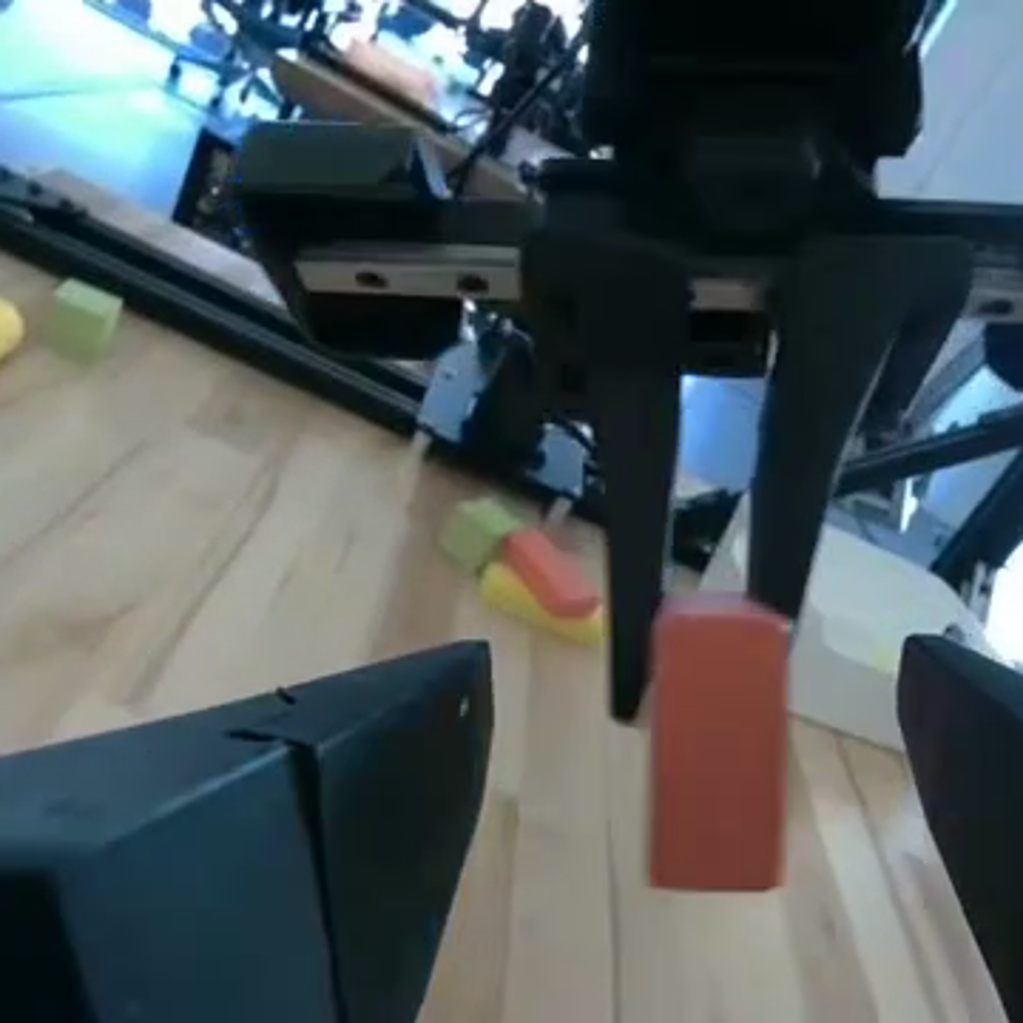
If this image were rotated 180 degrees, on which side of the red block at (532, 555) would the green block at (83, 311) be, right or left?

Right.

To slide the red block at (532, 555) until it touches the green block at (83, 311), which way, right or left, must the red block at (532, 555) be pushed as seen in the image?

Left.

